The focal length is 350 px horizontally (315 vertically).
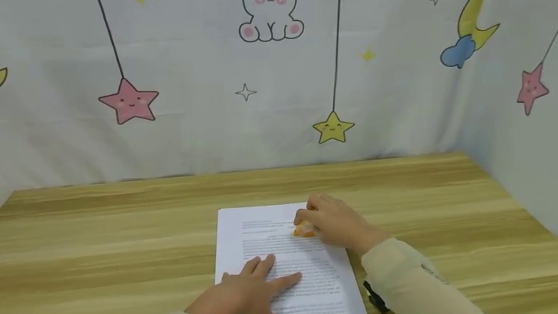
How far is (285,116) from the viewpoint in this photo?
0.720m

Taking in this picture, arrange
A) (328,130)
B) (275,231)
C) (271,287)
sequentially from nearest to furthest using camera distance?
1. (271,287)
2. (275,231)
3. (328,130)

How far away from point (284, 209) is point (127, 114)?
363mm

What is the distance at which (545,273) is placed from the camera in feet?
1.814

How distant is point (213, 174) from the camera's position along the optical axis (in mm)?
789

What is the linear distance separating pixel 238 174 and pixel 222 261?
0.251 meters

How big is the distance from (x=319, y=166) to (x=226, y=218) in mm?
260

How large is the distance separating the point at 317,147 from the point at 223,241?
31.1cm

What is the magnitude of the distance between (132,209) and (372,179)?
0.494 meters

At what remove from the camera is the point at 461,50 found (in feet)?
2.235

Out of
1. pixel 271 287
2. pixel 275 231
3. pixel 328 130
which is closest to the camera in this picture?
pixel 271 287

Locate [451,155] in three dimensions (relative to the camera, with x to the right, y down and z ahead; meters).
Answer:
(0.412, -0.005, 0.843)

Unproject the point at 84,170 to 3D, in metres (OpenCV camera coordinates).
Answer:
(-0.408, 0.031, 0.732)

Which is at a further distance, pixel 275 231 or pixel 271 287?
pixel 275 231

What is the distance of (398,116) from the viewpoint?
0.757 m

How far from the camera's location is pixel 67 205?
714 millimetres

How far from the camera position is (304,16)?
60.3 cm

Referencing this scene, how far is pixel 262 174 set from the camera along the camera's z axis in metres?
0.785

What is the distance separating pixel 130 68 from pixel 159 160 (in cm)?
22.7

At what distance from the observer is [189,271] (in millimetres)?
566

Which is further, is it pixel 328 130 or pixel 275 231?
pixel 328 130

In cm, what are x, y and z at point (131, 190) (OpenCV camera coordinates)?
(-31.7, 7.8, 75.2)

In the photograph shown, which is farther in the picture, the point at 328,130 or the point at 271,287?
the point at 328,130
